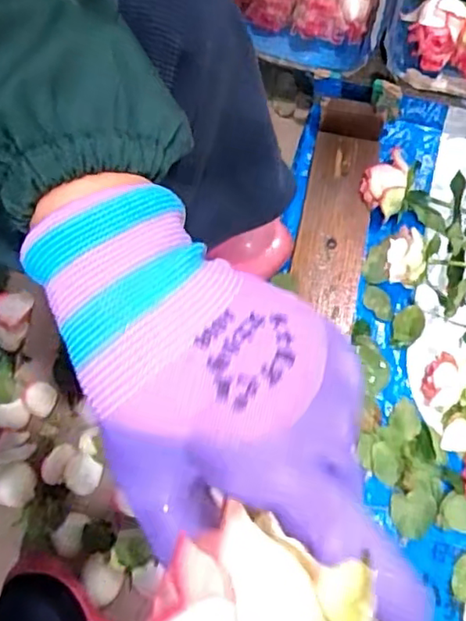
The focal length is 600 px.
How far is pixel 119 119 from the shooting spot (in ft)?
0.769

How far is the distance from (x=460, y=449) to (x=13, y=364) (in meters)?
0.493

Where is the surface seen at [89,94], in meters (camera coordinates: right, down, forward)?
(-0.056, -0.084, 0.224)

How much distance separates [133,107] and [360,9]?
0.450 meters

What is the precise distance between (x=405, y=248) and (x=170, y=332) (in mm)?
446

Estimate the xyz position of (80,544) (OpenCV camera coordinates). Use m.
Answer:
(-0.153, 0.228, 0.680)

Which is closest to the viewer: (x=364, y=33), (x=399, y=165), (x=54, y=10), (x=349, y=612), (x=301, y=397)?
(x=349, y=612)

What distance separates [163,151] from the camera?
0.253m

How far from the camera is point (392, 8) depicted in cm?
52.7

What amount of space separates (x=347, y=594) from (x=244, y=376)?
0.251ft

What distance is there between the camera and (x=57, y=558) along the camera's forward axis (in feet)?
2.209

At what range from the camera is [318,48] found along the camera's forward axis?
2.164 feet

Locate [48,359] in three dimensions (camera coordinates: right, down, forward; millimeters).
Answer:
(-206, 49, 716)

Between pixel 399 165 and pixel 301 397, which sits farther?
pixel 399 165

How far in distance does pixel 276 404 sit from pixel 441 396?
1.630 feet

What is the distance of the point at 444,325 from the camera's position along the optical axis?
684 mm

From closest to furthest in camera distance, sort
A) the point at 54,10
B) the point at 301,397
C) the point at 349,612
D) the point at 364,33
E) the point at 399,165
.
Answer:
the point at 349,612 < the point at 301,397 < the point at 54,10 < the point at 364,33 < the point at 399,165

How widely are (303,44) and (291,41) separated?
0.016 meters

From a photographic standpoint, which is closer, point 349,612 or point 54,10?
point 349,612

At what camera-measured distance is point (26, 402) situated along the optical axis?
708 millimetres

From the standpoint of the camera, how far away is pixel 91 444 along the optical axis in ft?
2.265

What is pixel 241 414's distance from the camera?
0.198 metres
